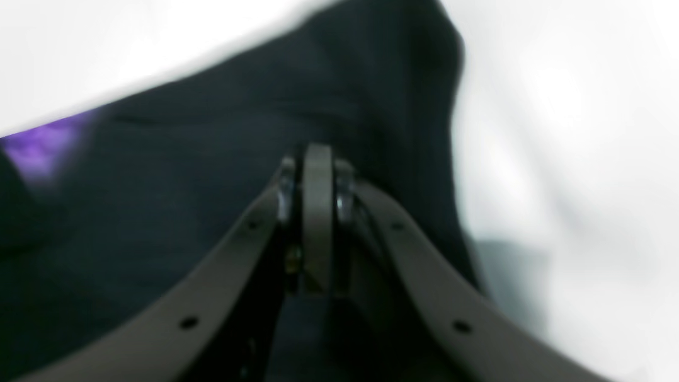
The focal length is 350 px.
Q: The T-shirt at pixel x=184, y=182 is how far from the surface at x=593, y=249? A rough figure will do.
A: 19cm
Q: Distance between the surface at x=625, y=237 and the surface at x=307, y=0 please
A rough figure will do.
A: 17cm
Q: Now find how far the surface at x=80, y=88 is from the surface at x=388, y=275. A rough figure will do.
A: 23cm
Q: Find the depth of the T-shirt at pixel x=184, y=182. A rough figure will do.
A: 18cm
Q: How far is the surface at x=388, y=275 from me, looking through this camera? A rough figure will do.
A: 7cm
